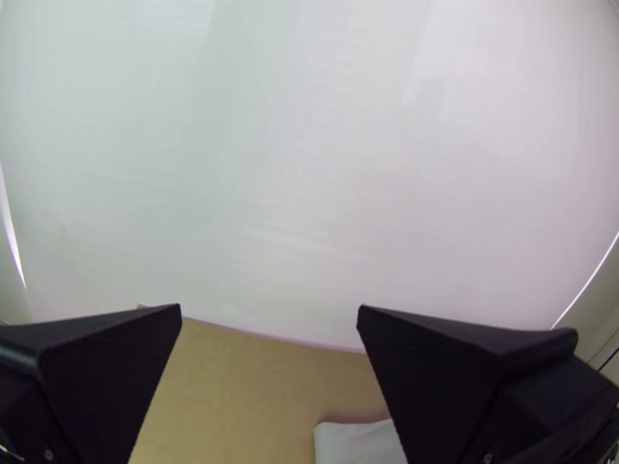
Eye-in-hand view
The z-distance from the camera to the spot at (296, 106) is 40.2cm.
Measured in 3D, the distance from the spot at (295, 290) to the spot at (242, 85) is 39.3cm.
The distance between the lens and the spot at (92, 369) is 4.5cm.
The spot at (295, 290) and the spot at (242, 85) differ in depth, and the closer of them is the spot at (242, 85).
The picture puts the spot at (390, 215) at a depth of 51.6cm.
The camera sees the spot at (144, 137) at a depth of 39.6cm.
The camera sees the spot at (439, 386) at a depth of 6.0cm.
